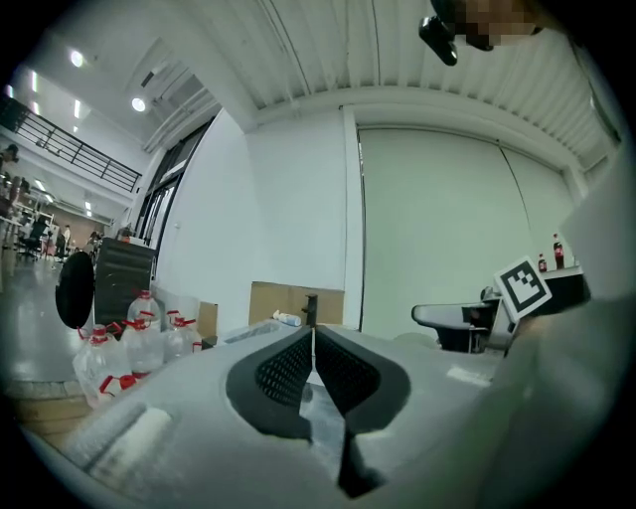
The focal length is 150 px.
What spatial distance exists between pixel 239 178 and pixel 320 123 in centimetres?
93.9

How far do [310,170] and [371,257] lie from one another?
80.1 centimetres

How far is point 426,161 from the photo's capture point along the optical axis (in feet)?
3.373

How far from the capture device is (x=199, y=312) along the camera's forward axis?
40.30 inches

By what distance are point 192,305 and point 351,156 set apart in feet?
5.692

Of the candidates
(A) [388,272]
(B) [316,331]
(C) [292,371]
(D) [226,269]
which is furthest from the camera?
(D) [226,269]

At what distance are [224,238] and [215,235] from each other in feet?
0.459

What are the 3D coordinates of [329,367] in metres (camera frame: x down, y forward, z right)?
(0.075, 0.085, 0.008)

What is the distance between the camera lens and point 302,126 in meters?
1.222

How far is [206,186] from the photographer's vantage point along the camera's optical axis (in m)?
1.427

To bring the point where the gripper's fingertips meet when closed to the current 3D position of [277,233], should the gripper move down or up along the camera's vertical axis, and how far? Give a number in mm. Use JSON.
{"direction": "up", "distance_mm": 192}

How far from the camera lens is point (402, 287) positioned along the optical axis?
921mm

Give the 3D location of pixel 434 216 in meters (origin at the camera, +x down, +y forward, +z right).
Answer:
(-0.277, 0.943, 0.888)

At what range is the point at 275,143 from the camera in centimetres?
125.4

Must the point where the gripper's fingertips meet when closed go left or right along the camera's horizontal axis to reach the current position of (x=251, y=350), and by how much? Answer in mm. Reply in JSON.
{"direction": "left", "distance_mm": 42}

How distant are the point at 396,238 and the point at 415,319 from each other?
0.951 meters

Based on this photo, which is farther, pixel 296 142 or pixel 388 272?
pixel 296 142

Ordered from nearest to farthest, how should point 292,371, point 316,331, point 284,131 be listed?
point 292,371 < point 316,331 < point 284,131

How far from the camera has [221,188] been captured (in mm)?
1326

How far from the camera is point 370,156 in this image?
117.5 centimetres

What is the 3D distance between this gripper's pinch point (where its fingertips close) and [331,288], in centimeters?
75.5

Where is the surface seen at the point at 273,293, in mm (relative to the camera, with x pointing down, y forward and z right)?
(255, 899, -268)

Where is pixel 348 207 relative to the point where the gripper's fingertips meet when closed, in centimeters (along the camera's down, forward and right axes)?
(-33.8, 79.0, 18.8)

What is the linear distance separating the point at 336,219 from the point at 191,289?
145.9 centimetres

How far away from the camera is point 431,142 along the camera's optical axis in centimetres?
104.2

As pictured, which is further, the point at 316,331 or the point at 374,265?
the point at 374,265

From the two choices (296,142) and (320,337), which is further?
(296,142)
